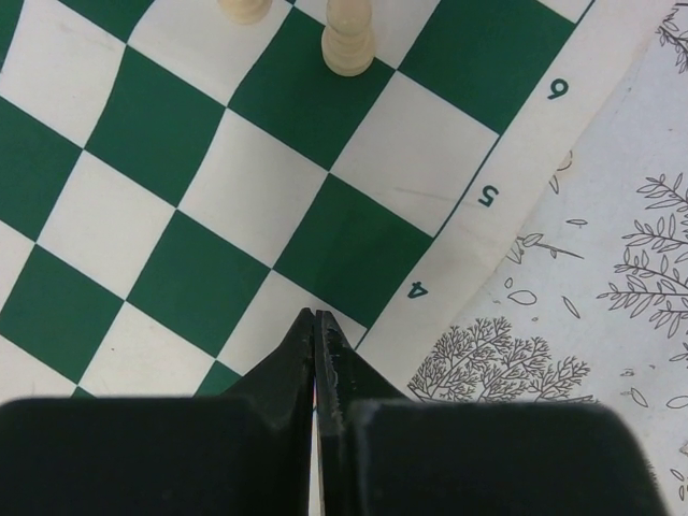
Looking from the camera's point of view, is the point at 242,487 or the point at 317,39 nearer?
the point at 242,487

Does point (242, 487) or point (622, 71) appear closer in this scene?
point (242, 487)

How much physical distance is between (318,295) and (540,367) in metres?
0.074

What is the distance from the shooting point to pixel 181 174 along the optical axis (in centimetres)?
14.9

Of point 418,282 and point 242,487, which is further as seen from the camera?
point 418,282

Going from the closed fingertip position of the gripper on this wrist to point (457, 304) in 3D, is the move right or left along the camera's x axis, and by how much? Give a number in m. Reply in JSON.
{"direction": "right", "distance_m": 0.044}

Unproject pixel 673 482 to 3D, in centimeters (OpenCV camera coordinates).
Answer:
(10.5, 7.2, 15.2)

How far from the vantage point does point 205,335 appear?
15.5 cm

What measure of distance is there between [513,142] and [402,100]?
35mm

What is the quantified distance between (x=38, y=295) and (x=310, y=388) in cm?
12.3

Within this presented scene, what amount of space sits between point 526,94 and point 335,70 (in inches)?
2.24

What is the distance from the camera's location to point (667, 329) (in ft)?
0.481

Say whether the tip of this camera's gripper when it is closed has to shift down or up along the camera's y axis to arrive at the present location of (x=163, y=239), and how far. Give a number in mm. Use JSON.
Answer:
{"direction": "up", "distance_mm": 26}

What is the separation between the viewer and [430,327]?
0.492ft

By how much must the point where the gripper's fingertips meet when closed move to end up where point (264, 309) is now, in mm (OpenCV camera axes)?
(-17, -3, 3)

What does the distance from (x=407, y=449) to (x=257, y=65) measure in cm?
13.7

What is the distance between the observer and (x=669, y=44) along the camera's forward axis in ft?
0.449

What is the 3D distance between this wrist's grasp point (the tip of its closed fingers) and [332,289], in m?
0.011

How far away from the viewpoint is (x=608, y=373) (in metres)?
0.149

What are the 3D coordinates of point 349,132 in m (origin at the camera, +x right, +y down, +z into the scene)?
(0.002, -0.039, 0.144)

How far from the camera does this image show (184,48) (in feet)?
0.471

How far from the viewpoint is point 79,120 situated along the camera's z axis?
0.487 feet

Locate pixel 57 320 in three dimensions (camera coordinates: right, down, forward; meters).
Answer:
(-0.101, 0.022, 0.157)

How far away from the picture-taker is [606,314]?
14.7 centimetres
